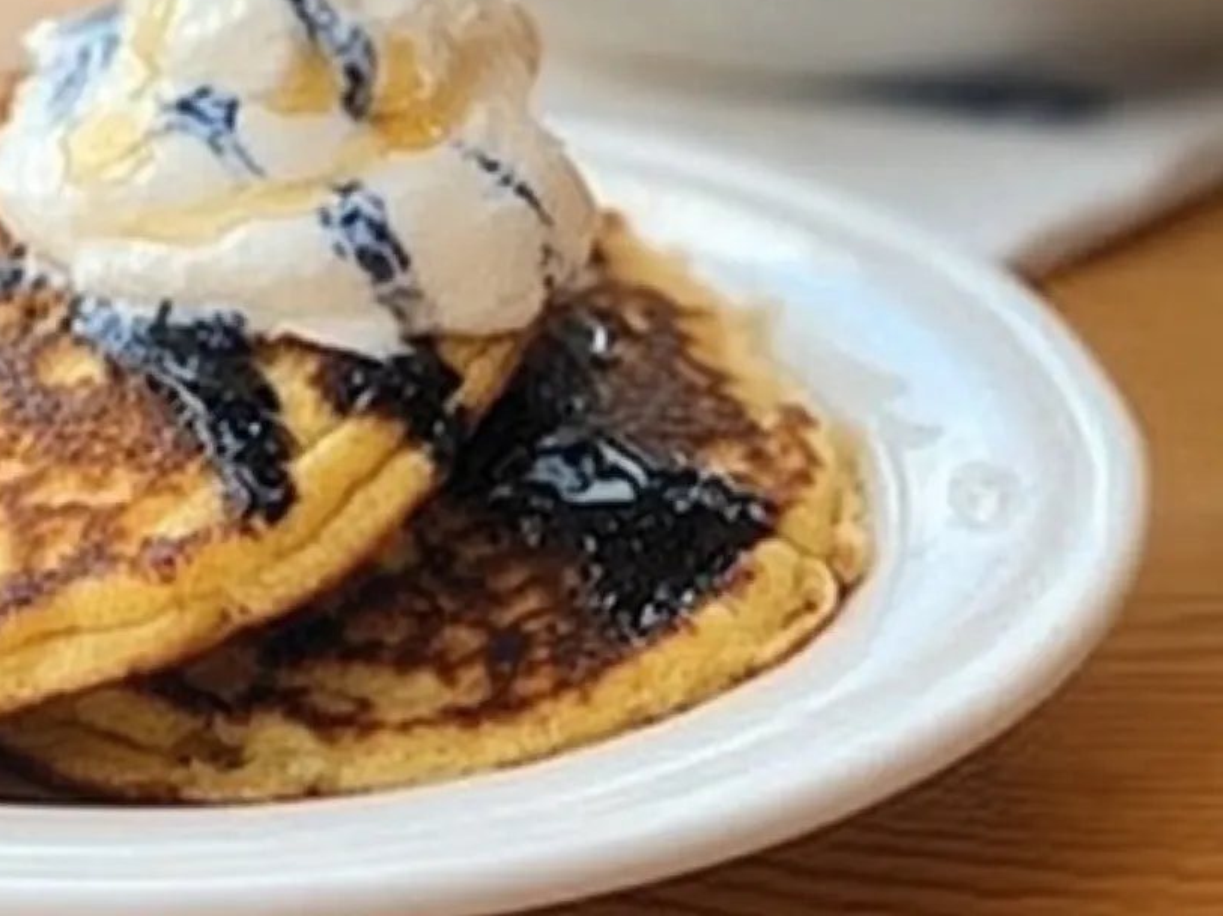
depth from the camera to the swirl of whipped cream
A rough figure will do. 71 cm.
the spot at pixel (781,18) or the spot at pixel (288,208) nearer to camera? The spot at pixel (288,208).
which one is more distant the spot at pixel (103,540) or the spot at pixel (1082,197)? The spot at pixel (1082,197).
